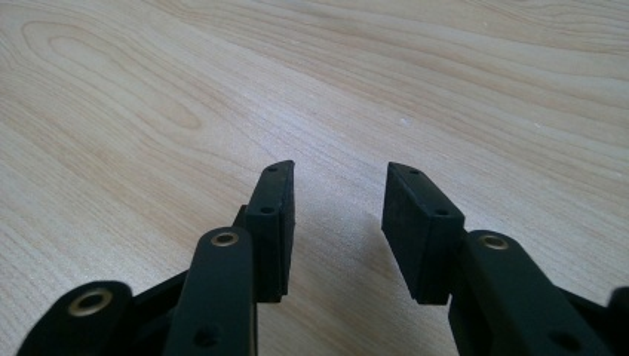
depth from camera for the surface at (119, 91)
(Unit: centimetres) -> 14.8 cm
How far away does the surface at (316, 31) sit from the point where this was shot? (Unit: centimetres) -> 16.2 cm
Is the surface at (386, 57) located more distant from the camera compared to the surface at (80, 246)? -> Yep
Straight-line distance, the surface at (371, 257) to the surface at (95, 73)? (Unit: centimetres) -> 15.3 cm
